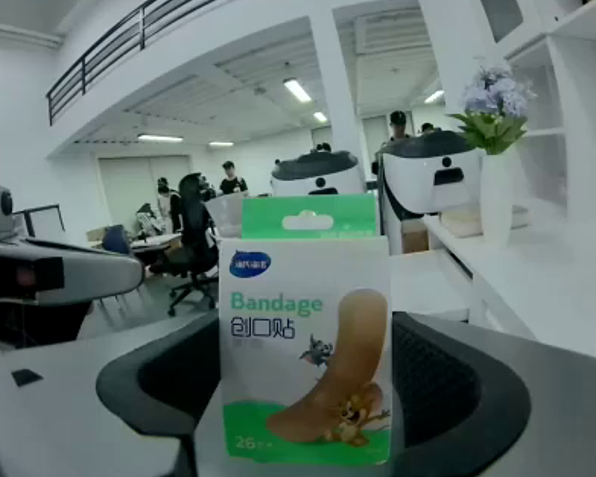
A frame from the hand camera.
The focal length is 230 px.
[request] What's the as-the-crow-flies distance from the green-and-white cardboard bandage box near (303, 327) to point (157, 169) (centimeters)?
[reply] ~572.2 cm
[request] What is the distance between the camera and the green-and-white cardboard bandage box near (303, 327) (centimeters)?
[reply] ~8.5 cm
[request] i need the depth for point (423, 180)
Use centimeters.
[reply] ~102.9 cm
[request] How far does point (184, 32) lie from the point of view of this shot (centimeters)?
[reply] ~168.3 cm
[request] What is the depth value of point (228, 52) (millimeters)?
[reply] ~1803 mm
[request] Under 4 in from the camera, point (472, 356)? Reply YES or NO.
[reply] YES
